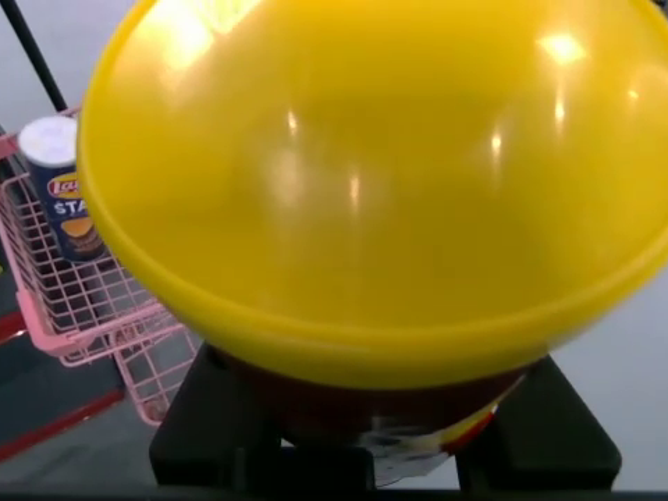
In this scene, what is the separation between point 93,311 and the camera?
594 millimetres

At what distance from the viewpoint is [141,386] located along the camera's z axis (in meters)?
1.013

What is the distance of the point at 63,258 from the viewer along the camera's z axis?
0.607 metres

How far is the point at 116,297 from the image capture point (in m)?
0.622

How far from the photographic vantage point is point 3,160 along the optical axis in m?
0.597

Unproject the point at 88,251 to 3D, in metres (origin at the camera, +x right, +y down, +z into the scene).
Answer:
(-0.327, 0.002, 0.598)

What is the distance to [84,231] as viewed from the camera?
1.851ft

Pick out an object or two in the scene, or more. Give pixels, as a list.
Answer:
- yellow-lidded can (391, 181)

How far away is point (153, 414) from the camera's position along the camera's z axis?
0.992 meters

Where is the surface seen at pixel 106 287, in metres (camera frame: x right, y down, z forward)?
(-0.312, 0.051, 0.616)

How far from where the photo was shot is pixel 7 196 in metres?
0.574
